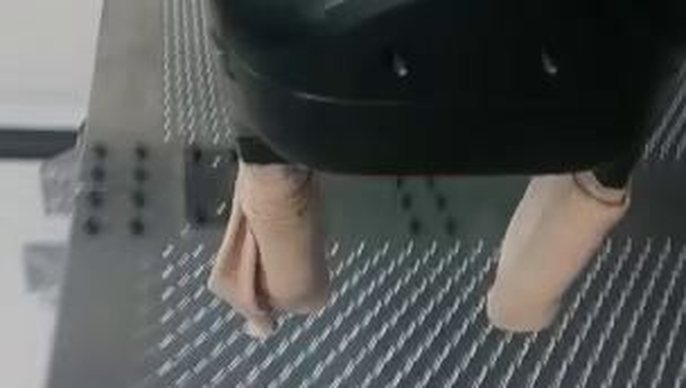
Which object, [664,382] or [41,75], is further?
[41,75]

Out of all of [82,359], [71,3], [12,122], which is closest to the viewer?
[82,359]

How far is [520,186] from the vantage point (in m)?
0.624

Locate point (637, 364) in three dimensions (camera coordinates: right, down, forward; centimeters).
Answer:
(20.9, 12.1, 47.2)

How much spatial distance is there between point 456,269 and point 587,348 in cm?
11.1

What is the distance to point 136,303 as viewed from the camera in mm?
448

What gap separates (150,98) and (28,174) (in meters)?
0.126

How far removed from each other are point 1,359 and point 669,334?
1.488ft

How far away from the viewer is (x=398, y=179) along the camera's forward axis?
602mm

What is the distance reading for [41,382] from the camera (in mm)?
394

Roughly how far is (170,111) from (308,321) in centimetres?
26.6

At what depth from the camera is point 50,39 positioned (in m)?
0.776

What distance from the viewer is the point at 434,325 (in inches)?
18.51

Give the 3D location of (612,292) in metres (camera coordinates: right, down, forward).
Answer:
(0.213, 0.077, 0.528)

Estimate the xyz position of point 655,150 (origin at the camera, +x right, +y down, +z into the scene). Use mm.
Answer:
(331, -47, 717)

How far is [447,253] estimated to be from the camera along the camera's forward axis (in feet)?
1.750

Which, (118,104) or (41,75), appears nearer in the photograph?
(118,104)

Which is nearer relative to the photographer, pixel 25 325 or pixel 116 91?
pixel 25 325

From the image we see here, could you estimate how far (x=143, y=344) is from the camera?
42.2 centimetres

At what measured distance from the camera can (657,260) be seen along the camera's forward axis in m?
0.569

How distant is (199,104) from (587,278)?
0.374m

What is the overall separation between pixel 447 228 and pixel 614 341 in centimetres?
15.5

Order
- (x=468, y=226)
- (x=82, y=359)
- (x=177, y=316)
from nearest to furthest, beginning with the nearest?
(x=82, y=359), (x=177, y=316), (x=468, y=226)
